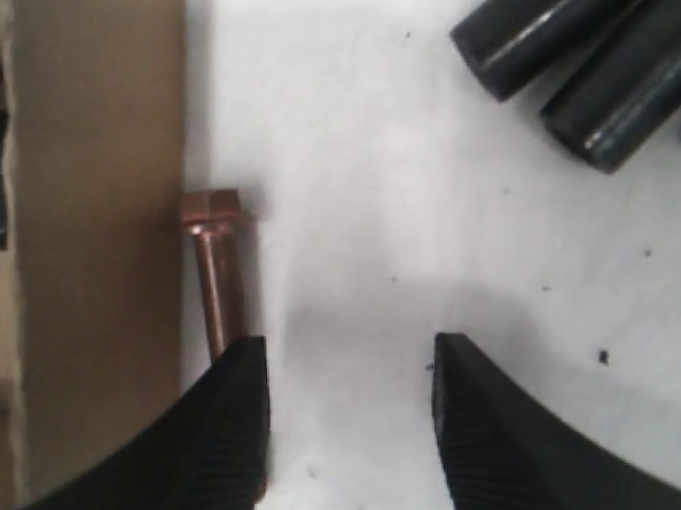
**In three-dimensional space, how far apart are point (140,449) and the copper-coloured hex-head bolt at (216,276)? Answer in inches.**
2.3 in.

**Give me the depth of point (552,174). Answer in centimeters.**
11.8 cm.

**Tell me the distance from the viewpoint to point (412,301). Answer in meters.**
0.130 m.

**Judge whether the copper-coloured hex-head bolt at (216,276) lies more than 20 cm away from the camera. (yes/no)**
No.

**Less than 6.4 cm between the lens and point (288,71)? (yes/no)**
No.

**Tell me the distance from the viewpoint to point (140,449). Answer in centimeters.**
7.8 cm.

